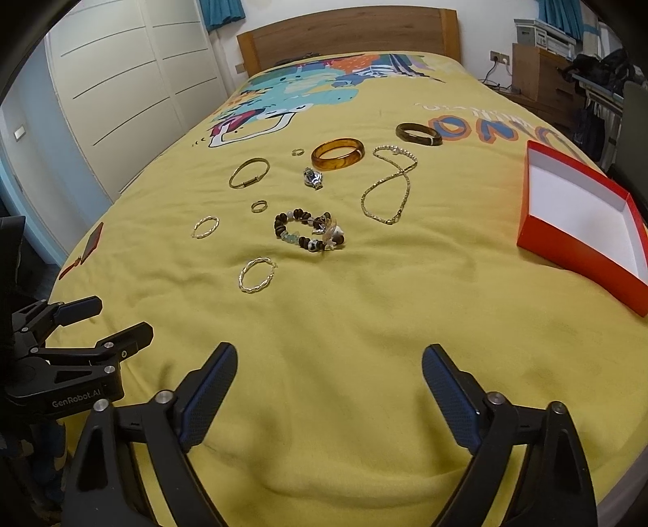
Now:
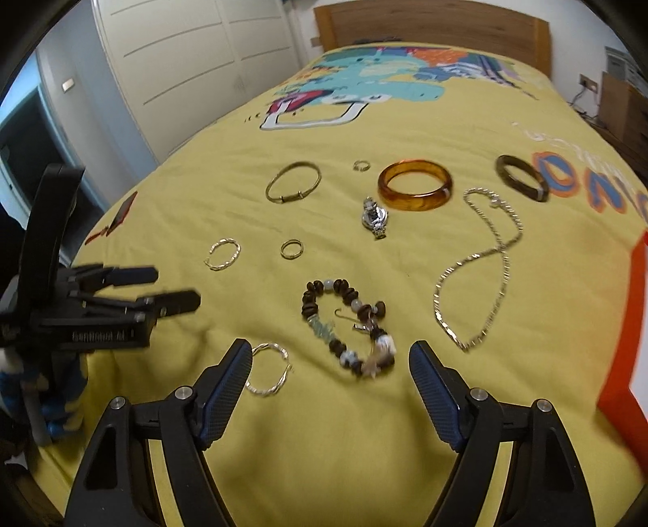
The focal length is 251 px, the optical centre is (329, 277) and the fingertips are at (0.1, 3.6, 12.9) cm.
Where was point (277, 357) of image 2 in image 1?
[263, 265]
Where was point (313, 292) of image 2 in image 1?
[280, 220]
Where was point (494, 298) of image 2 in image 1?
[402, 196]
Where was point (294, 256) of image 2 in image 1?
[261, 209]
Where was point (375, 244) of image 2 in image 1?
[316, 192]
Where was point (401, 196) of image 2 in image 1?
[328, 161]
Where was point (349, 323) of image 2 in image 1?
[309, 230]
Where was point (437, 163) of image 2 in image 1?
[351, 138]
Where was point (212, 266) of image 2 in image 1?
[198, 236]
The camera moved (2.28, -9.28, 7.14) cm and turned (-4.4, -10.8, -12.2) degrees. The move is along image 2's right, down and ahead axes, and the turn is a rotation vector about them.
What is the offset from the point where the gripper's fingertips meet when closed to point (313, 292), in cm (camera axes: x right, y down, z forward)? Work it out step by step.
Match in image 1: (280, 220)
Lens distortion: small
With the camera's turn undone = (280, 220) rotated by (4.4, 10.8, 12.2) degrees = (342, 196)
Parallax in y = 196 - 292 = -96 px
Pixels from centre = 196 - 277 = -81 px
Depth = (focal length * move down - pixels from centre * move ahead) / parallax = (251 * (-9.28) - (-81) * 7.14) / (-96) = (-2329.28 - (-578.34)) / (-96) = -1750.94 / (-96) = 18.2 cm
Right of the camera = (x - centre x) * depth / focal length = (313 - 329) * 18.2 / 251 = -1.2 cm
Down from the camera = (y - centre y) * depth / focal length = (292 - 277) * 18.2 / 251 = 1.1 cm
Offset = (right, down, depth) - fingertips = (-1.2, 1.1, 18.2) - (0.1, 3.6, 12.9) = (-1.3, -2.5, 5.3) cm
Is that point where the fingertips would close? no
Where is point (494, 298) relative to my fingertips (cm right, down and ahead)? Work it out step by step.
Match in image 1: (402, 196)
Lens distortion: too large to triangulate
Depth: about 14.5 cm
Right of the camera: about 11.3 cm
Down from the camera: about 1.5 cm
Offset = (right, down, depth) - fingertips = (11.3, 1.5, 14.5) - (0.1, 3.6, 12.9) = (11.2, -2.1, 1.6) cm
Is that point where the fingertips would close? no
